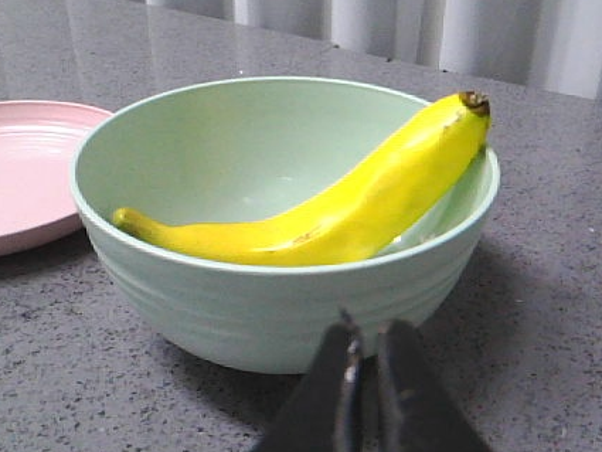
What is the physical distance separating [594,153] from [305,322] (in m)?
0.38

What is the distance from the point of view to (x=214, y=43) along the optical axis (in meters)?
0.77

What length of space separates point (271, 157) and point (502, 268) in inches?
6.02

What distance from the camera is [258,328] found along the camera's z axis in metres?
0.26

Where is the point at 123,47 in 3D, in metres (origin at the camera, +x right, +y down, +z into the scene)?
(-0.186, -0.189, 0.745)

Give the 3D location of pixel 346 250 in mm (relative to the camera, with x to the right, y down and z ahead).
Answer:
(22, 12, 344)

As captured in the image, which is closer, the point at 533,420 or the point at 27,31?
the point at 533,420

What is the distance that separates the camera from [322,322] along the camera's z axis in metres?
0.26

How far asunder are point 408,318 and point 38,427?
162mm

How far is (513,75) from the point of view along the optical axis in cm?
69.9

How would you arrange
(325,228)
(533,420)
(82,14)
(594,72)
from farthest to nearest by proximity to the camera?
(82,14) > (594,72) > (325,228) > (533,420)

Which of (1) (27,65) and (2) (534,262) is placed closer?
(2) (534,262)

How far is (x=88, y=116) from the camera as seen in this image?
1.743 feet

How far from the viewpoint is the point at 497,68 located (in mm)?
699

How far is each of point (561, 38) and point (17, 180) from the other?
1.627 feet

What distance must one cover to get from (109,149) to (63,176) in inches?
6.07

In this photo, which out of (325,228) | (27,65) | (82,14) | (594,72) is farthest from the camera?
(82,14)

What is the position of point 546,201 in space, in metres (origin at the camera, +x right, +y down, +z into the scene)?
(0.172, -0.017, 0.476)

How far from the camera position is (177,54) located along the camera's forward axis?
0.73 metres

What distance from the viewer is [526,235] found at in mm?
439

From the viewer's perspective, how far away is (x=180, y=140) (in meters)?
0.40

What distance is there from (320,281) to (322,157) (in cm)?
17.7

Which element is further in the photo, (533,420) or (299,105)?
(299,105)
